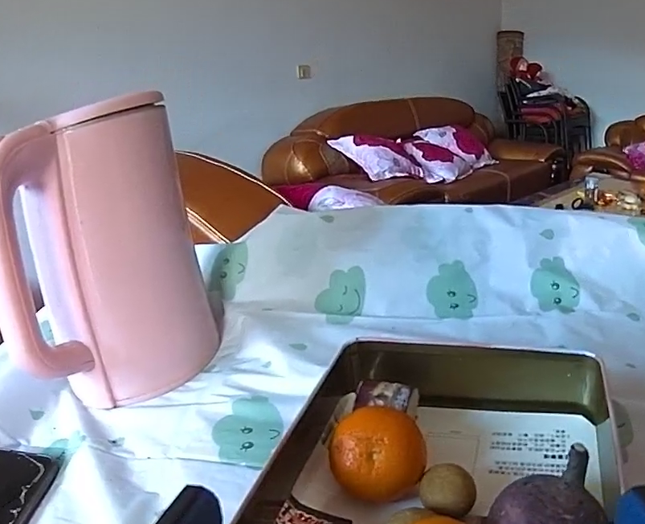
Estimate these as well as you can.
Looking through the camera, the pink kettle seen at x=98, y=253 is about 0.3 meters away.
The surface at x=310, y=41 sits 2.9 meters from the camera.
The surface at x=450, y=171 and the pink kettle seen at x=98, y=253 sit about 2.7 meters from each other.
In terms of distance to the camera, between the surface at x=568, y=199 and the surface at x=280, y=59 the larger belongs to the surface at x=280, y=59.
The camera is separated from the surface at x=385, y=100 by 3.4 meters.
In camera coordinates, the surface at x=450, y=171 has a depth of 2.8 meters.
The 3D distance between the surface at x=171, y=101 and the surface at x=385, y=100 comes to 1.6 meters.
